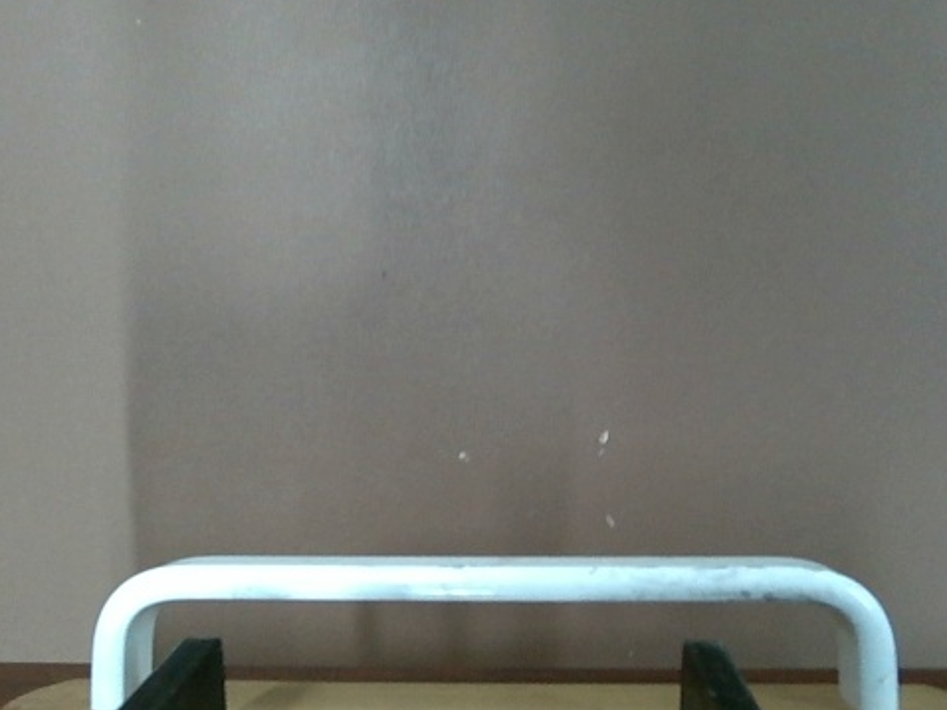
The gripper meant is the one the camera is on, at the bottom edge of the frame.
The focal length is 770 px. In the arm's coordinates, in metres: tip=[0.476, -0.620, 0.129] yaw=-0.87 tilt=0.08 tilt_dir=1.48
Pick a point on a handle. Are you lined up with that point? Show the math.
Handle: at (201, 578)
Spot straight below the gripper: (497, 540)
Offset right in the picture ≈ -0.056 m
Offset up in the picture ≈ 0.021 m (measured parallel to the ground, though from here the point appears below the landing spot)
Picture right, in the arm's axes = (cos(yaw), sin(yaw)) = (cos(-0.87), sin(-0.87)) = (0.645, -0.764)
Picture up, in the arm's axes = (-sin(yaw), cos(yaw)) = (0.764, 0.645)
Move = offset right × picture right + offset up × picture up = -0.056 × (0.645, -0.764) + 0.021 × (0.764, 0.645) = (-0.020, 0.056) m
Target = tip + move = (0.476, -0.620) + (-0.020, 0.056) = (0.456, -0.564) m
Length of the move = √((-0.020)² + 0.056²) = 0.059 m
Lined up (within 0.02 m)? 0.059 ≥ 0.02, so no
